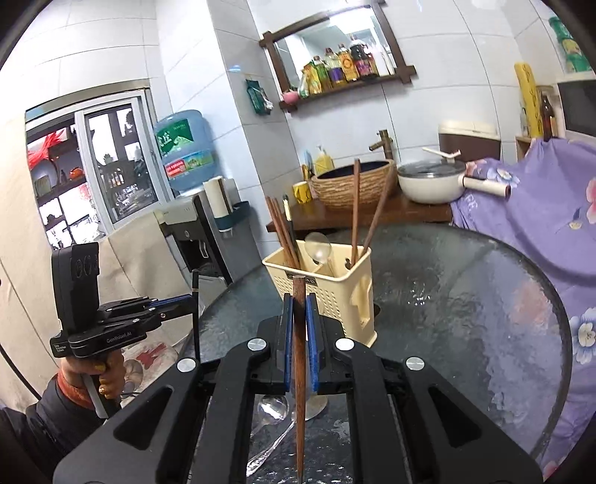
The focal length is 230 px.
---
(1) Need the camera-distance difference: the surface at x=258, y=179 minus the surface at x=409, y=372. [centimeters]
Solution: 99.1 centimetres
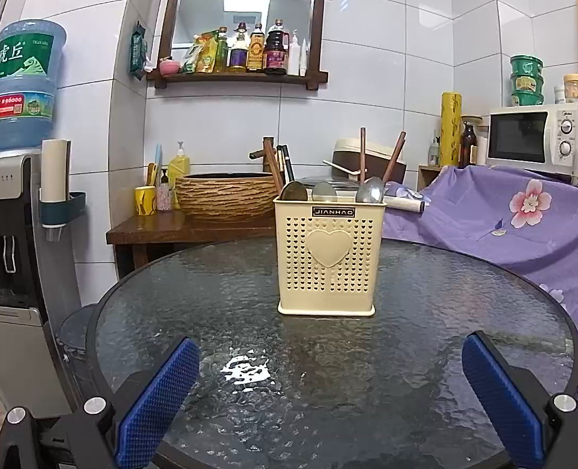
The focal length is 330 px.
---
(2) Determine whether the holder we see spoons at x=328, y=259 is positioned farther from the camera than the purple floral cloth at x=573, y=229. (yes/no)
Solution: no
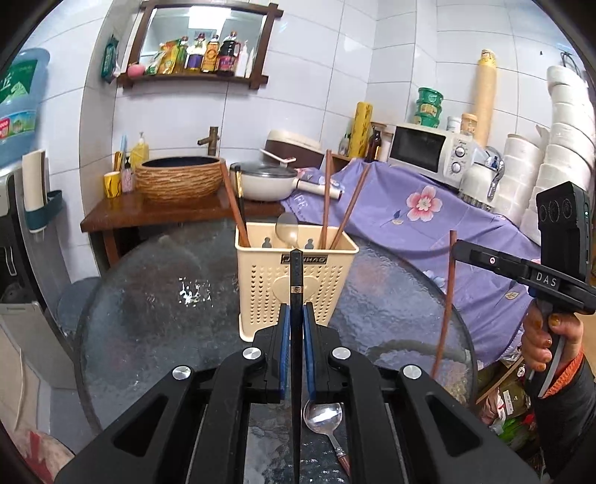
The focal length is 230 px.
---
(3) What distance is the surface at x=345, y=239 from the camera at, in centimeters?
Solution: 30.1 centimetres
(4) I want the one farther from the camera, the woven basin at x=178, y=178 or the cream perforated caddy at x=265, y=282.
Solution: the woven basin
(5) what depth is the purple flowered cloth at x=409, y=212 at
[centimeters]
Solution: 87.4 centimetres
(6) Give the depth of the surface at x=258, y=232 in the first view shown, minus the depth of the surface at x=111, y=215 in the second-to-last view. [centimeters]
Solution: 23.4 centimetres
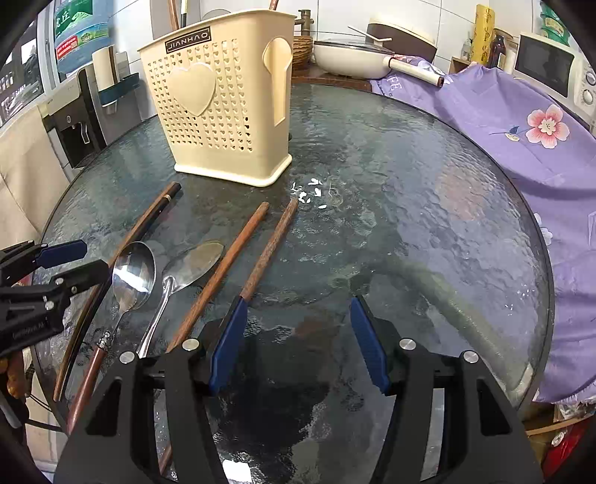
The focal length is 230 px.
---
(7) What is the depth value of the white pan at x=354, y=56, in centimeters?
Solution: 51.8 centimetres
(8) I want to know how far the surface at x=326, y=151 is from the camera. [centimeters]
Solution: 25.9 centimetres
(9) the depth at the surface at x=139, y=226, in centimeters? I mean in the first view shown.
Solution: 98.0 centimetres
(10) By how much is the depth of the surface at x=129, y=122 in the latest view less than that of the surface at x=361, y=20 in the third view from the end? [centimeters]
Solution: 61.4 centimetres
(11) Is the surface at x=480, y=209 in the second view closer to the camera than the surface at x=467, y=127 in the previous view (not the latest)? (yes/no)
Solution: no
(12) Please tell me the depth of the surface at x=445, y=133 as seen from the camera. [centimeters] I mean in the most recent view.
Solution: 33.8 centimetres
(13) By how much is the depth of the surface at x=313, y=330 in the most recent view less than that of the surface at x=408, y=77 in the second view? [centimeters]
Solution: 128.4 centimetres
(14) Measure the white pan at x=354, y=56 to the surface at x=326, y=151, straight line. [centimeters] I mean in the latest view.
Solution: 54.4 centimetres
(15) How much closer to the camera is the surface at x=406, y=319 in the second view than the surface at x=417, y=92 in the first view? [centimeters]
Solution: 42.5 centimetres
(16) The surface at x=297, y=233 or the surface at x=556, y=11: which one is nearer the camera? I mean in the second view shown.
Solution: the surface at x=297, y=233
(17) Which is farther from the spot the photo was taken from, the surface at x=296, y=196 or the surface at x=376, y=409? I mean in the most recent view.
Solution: the surface at x=296, y=196
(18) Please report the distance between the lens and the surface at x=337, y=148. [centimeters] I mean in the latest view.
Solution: 26.6 centimetres
